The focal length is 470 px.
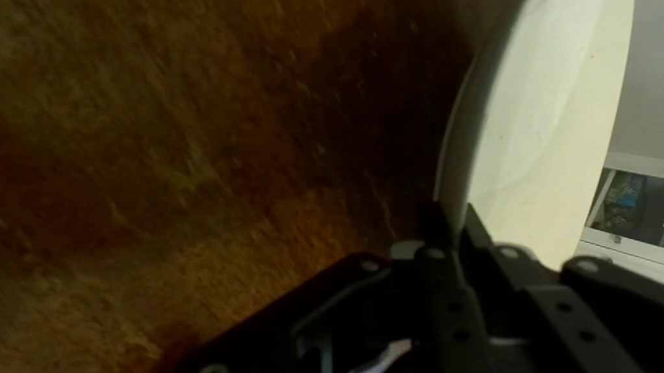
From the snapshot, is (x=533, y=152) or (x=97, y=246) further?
(x=533, y=152)

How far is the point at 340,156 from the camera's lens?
191 mm

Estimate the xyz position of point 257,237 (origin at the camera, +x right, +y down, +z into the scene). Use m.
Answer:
(-0.026, 0.018, 0.169)

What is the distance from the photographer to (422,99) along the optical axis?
224 millimetres

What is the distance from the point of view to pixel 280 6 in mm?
154

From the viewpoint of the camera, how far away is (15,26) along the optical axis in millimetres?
107

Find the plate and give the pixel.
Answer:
(539, 97)

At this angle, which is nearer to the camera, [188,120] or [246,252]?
[188,120]

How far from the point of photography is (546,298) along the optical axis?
0.323 feet

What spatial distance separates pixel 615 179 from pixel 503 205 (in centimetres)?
229.9

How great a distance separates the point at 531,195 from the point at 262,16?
0.471 feet

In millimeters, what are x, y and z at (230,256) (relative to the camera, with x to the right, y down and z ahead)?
(-34, 24, 163)

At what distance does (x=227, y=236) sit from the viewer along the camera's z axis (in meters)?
0.160

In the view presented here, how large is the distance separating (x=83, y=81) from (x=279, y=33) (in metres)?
0.063

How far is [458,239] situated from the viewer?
0.482 feet

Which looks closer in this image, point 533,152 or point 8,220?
point 8,220

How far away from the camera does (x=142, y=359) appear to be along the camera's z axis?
0.482ft
